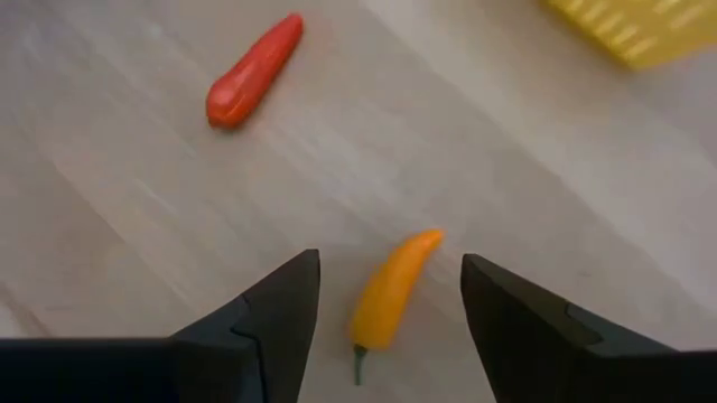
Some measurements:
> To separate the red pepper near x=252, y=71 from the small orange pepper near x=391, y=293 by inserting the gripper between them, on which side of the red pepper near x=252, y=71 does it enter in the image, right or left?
right
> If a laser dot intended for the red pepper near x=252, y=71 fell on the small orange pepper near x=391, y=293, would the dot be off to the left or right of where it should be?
right
